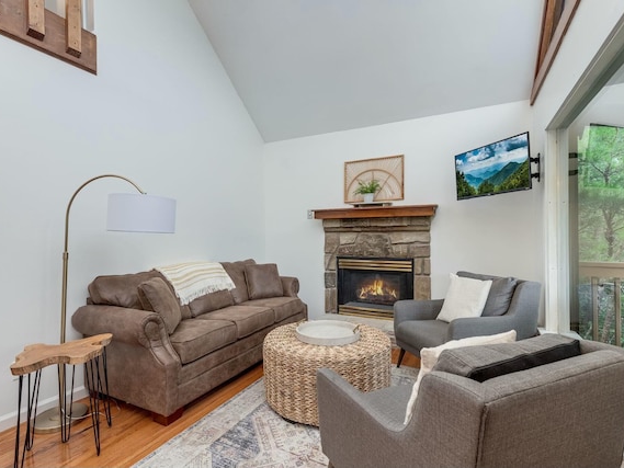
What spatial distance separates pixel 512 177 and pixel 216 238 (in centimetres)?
310

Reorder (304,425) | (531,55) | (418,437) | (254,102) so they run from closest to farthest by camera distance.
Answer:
1. (418,437)
2. (304,425)
3. (531,55)
4. (254,102)

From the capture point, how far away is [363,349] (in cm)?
219

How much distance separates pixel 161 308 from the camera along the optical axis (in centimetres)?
236

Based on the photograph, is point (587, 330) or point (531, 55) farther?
point (531, 55)

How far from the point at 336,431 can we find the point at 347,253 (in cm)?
314

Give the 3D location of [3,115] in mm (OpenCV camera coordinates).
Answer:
(-1951, -749, 2095)

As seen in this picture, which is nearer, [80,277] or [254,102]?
[80,277]

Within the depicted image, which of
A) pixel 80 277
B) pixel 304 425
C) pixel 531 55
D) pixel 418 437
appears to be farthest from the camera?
pixel 531 55

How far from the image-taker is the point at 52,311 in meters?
2.35

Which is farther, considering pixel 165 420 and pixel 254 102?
pixel 254 102

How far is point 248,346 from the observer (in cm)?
285

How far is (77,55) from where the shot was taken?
2.49m

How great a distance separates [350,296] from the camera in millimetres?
4587

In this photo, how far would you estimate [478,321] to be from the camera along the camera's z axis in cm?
241

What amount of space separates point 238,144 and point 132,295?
100 inches

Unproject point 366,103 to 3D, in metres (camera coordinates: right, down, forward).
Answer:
(0.65, -1.56, 4.12)

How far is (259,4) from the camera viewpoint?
3491mm

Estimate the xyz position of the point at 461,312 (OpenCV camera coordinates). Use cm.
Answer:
(118, 63, 275)

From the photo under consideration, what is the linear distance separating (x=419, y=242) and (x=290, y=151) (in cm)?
218

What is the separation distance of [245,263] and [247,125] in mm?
1929

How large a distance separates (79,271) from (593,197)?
11.5 ft

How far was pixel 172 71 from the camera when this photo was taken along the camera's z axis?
11.2 feet
